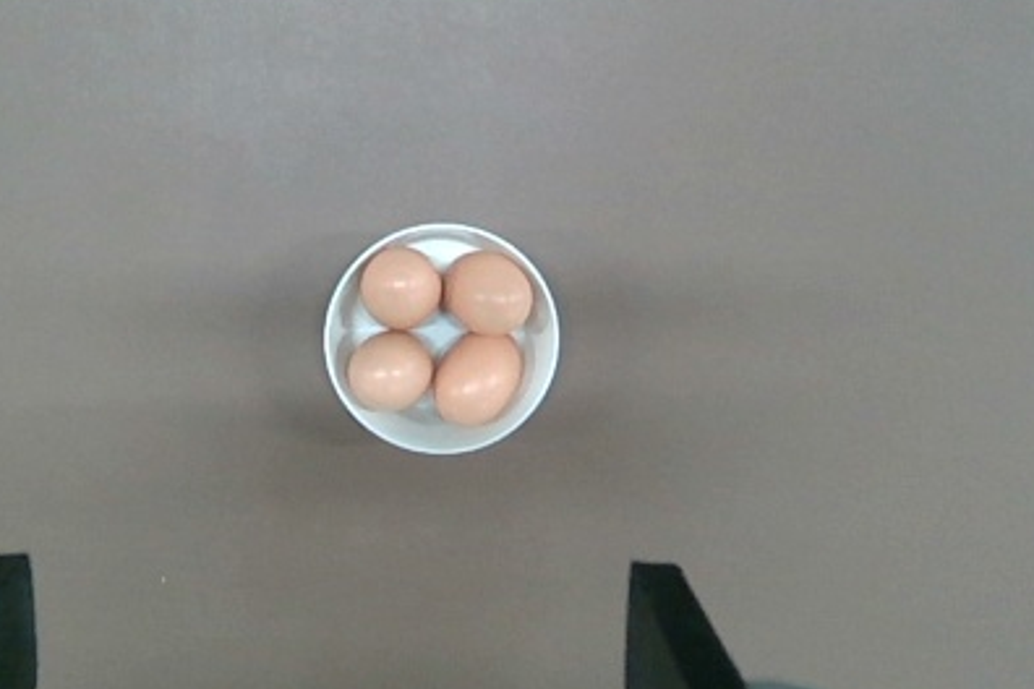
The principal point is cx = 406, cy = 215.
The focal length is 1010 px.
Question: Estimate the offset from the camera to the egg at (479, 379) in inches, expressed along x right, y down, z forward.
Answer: [1.5, 3.3, 20.4]

